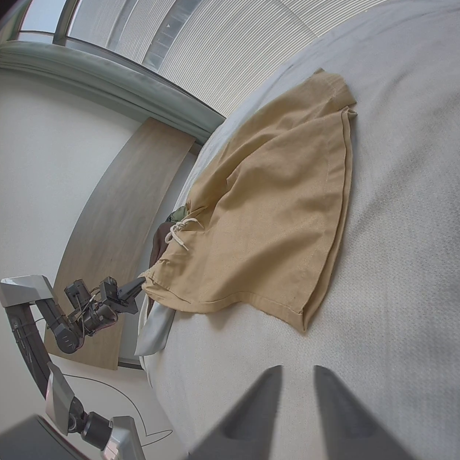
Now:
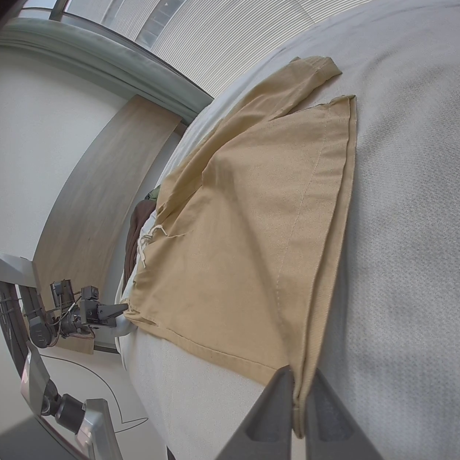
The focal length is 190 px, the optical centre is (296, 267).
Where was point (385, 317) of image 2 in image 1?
[424, 354]
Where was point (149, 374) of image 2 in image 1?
[179, 395]
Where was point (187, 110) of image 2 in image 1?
[200, 131]
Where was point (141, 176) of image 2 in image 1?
[160, 197]
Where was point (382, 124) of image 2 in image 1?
[410, 155]
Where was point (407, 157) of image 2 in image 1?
[439, 194]
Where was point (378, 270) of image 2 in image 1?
[417, 311]
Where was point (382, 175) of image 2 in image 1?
[416, 213]
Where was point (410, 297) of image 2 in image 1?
[447, 337]
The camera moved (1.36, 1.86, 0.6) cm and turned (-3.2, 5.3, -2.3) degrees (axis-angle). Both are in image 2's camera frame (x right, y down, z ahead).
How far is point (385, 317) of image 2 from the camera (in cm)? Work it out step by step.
Same point in image 1: (424, 354)
Lens distortion: too large to triangulate
Depth ≈ 8.1 cm
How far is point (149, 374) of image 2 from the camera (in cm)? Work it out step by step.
Same point in image 1: (179, 395)
Lens distortion: too large to triangulate
Depth ≈ 25.0 cm
